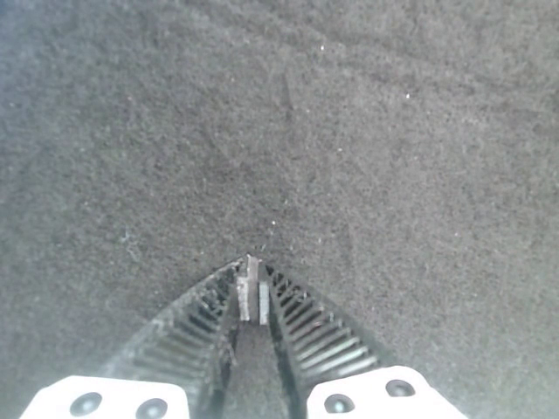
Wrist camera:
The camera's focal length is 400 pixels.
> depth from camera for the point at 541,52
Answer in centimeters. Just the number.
11.9
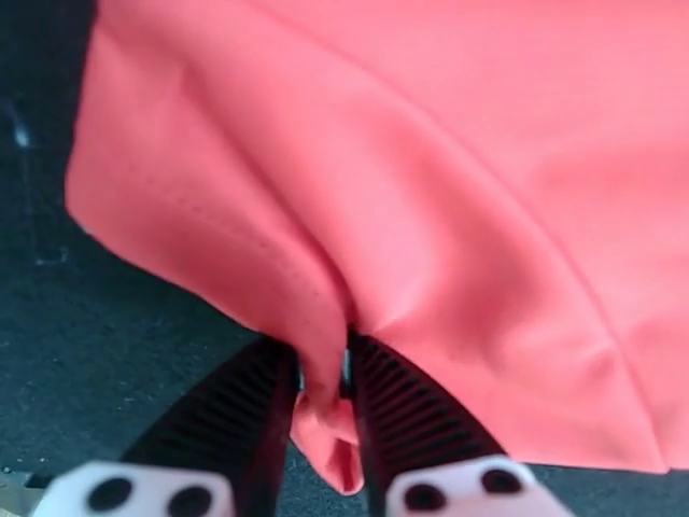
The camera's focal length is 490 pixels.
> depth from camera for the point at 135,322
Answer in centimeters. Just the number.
12.0
